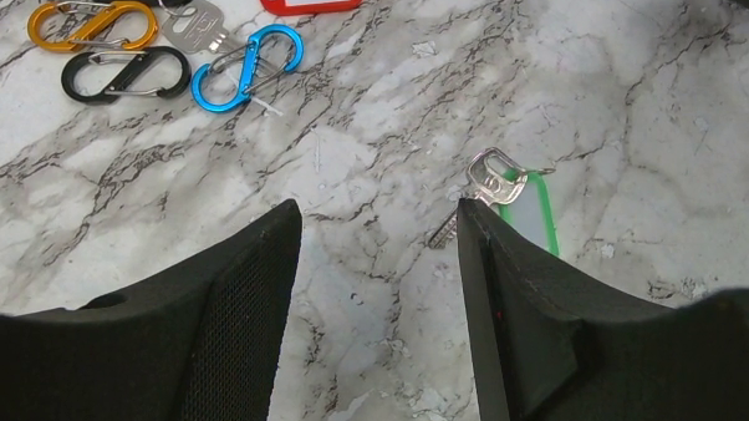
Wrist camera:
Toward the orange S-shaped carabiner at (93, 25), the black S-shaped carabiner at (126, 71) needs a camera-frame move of 0.016 meters left, 0.020 meters up and 0.003 meters forward.
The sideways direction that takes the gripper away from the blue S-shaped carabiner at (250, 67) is right.
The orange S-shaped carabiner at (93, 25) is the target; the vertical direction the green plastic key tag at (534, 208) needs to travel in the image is up.
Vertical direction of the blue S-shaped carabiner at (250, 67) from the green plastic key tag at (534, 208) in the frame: up
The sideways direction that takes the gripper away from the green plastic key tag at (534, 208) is left.
